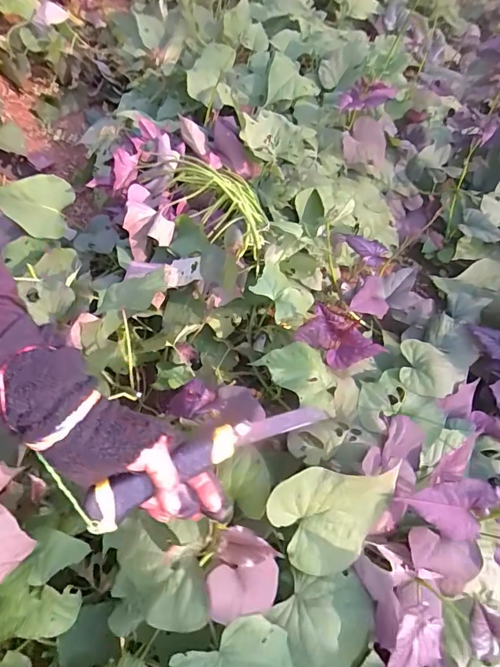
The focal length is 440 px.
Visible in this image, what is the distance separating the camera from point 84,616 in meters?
0.519

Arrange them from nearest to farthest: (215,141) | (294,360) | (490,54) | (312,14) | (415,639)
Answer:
(415,639) < (294,360) < (215,141) < (312,14) < (490,54)

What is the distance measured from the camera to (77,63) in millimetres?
1253

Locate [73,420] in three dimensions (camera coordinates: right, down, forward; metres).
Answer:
(-0.130, 0.064, 0.323)

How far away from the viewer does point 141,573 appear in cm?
43.6

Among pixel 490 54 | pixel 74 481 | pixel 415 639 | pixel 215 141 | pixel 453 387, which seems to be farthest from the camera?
pixel 490 54

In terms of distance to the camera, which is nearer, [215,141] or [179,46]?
[215,141]

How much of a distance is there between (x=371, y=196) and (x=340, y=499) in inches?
26.25

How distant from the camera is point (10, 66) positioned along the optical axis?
1221 millimetres

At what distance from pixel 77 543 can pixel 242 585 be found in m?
0.211

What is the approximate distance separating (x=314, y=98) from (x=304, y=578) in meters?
0.847

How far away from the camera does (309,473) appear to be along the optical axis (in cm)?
43.4

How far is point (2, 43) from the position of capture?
124.0cm

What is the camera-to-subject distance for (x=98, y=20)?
4.578 feet

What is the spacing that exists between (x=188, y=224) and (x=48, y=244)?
0.951 feet

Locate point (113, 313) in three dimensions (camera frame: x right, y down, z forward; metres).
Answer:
(-0.223, -0.033, 0.717)

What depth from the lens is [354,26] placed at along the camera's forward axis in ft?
3.688

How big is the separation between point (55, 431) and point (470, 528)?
1.377 feet

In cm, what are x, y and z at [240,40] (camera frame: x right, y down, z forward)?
(-2.4, -72.8, 109.0)

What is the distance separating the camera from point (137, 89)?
1.021 metres

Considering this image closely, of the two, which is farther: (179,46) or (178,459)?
(179,46)

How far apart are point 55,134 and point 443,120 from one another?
38.94 inches

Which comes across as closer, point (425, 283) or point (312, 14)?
point (425, 283)
